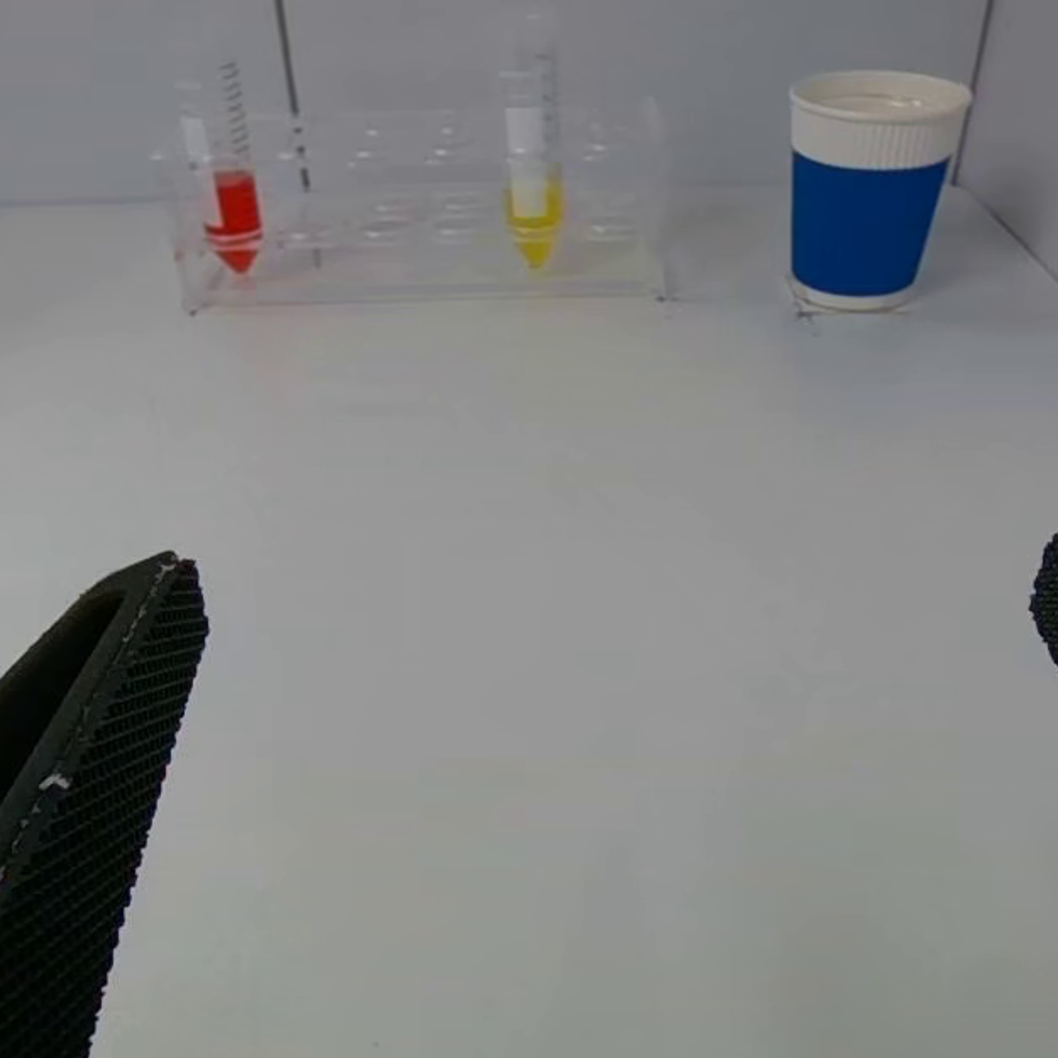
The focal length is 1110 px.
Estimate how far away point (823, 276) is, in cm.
51.3
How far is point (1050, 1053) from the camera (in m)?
0.22
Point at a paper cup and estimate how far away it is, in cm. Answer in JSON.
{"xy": [876, 121], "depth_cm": 45.6}
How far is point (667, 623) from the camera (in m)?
0.34
